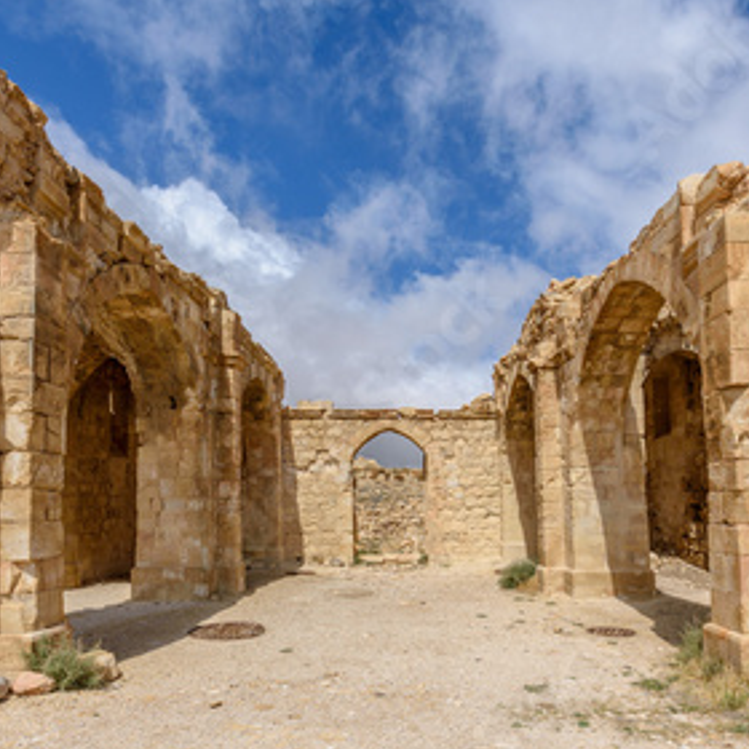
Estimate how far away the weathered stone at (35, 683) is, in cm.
483.2
